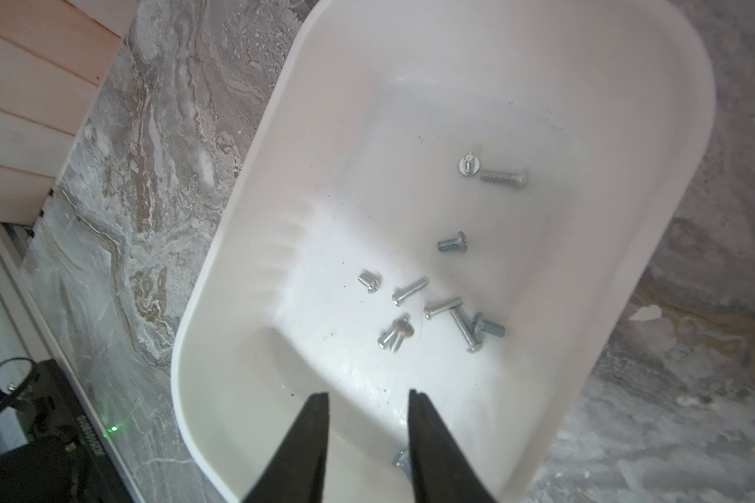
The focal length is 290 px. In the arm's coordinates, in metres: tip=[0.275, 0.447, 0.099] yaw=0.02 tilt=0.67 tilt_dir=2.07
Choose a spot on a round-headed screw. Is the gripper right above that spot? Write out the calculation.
Round-headed screw: at (434, 309)
Spot straight below the gripper: (419, 352)
Error right in the image ≈ 0.008 m
Error up in the image ≈ 0.025 m
Image right, in the arm's axes = (cos(yaw), sin(yaw)) = (cos(0.02), sin(0.02)) = (1.000, 0.020)
Image up, in the arm's axes = (-sin(yaw), cos(yaw)) = (-0.020, 1.000)
Move = error right · image right + error up · image up = 0.008 · (1.000, 0.020) + 0.025 · (-0.020, 1.000) = (0.007, 0.025) m
Goal = tip + move = (0.275, 0.447) + (0.007, 0.025) = (0.282, 0.472) m
Length of the move = √(0.007² + 0.025²) = 0.026 m
Lined up (within 0.02 m)? 0.026 ≥ 0.02, so no
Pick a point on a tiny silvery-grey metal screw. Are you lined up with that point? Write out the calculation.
Tiny silvery-grey metal screw: at (402, 293)
Spot straight below the gripper: (419, 352)
Error right in the image ≈ -0.010 m
Error up in the image ≈ 0.033 m
Image right, in the arm's axes = (cos(yaw), sin(yaw)) = (cos(0.02), sin(0.02)) = (1.000, 0.020)
Image up, in the arm's axes = (-sin(yaw), cos(yaw)) = (-0.020, 1.000)
Move = error right · image right + error up · image up = -0.010 · (1.000, 0.020) + 0.033 · (-0.020, 1.000) = (-0.011, 0.033) m
Goal = tip + move = (0.275, 0.447) + (-0.011, 0.033) = (0.264, 0.480) m
Length of the move = √((-0.011)² + 0.033²) = 0.035 m
Lined up (within 0.02 m)? 0.035 ≥ 0.02, so no
